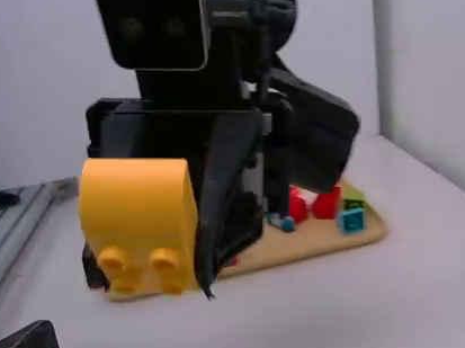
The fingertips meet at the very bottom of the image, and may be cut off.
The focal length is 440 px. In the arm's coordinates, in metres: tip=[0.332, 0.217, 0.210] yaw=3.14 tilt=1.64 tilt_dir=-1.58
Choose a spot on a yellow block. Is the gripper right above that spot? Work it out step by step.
Yellow block: at (137, 204)
Going straight down, the gripper lands: below the image
Error right in the image: about -0.039 m
Error up in the image: about 0.043 m
Image right, in the arm's axes = (cos(yaw), sin(yaw)) = (cos(3.14), sin(3.14)) = (-1.000, 0.002)
Image up, in the arm's axes = (-sin(yaw), cos(yaw)) = (-0.002, -1.000)
Move = error right * image right + error up * image up = -0.039 * (-1.000, 0.002) + 0.043 * (-0.002, -1.000) = (0.039, -0.043) m
New position = tip + move = (0.332, 0.217) + (0.039, -0.043) = (0.371, 0.174) m
Length of the move = sqrt(0.039^2 + (-0.043)^2) = 0.058 m
Lined up (within 0.02 m)? 0.058 >= 0.02, so no
